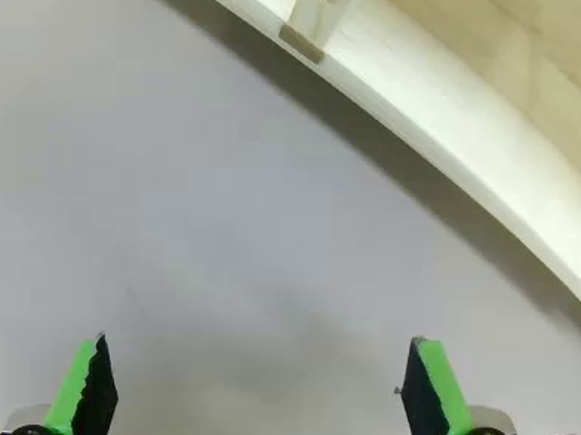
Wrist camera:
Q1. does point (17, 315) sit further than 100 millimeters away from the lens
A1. Yes.

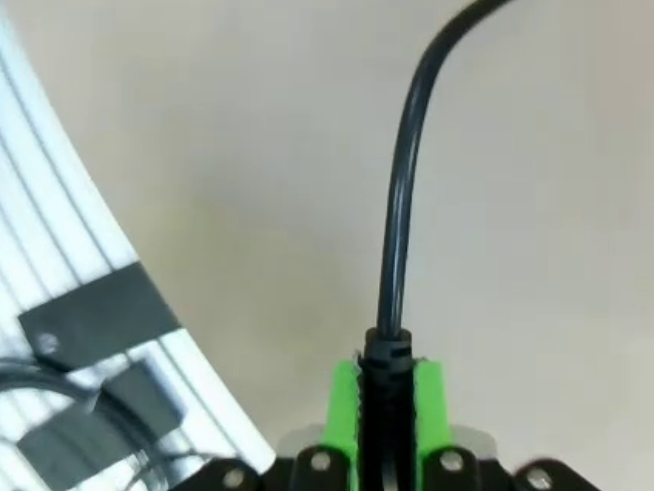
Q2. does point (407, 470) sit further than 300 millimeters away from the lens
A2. No.

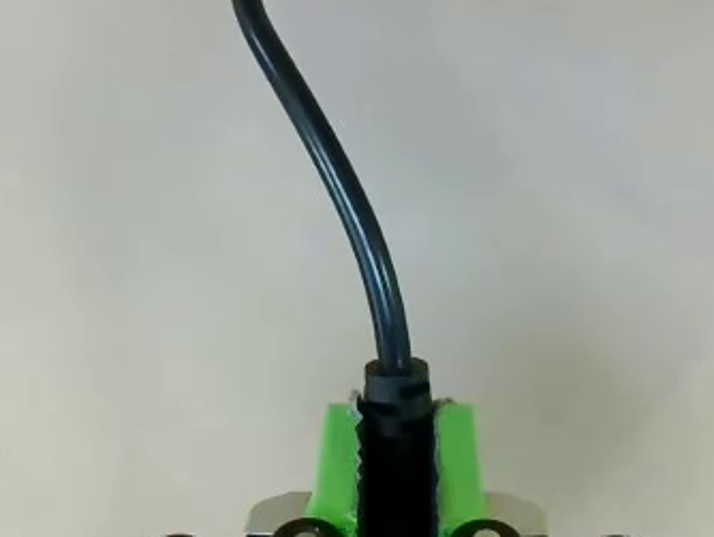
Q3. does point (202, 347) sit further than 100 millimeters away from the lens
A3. Yes.

